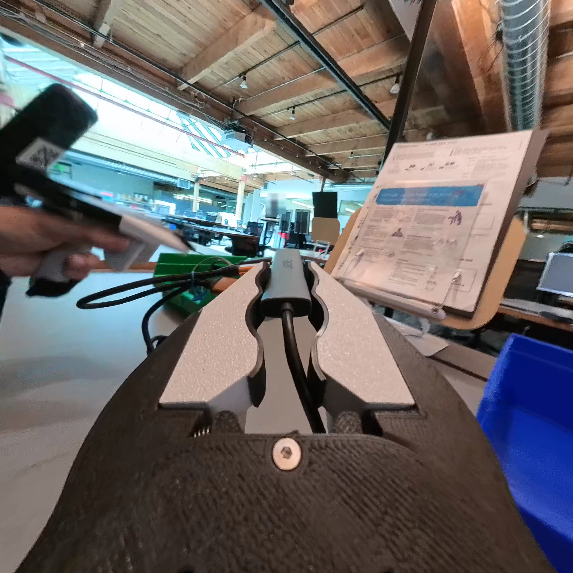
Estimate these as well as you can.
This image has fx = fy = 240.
(1) Find which of the grey adapter at column 286, row 285 and pixel column 508, row 113 lies farther from the camera.
Solution: Pixel column 508, row 113.
(2) How far would I have to move to get from the grey adapter at column 286, row 285 to pixel column 467, row 87 in a straight line?
Solution: About 13.4 ft.
(3) What's the camera's distance to pixel column 181, row 54?
Solution: About 12.8 ft.
(4) What's the camera's distance to pixel column 109, row 66?
Solution: About 12.6 ft.
(5) At what distance from the camera does pixel column 229, row 319 appear?
Solution: About 0.3 ft.
(6) Camera distance of pixel column 110, row 326?
Solution: About 1.3 ft.
(7) does pixel column 467, row 87 exceed 14 ft in distance from the camera
Solution: No.
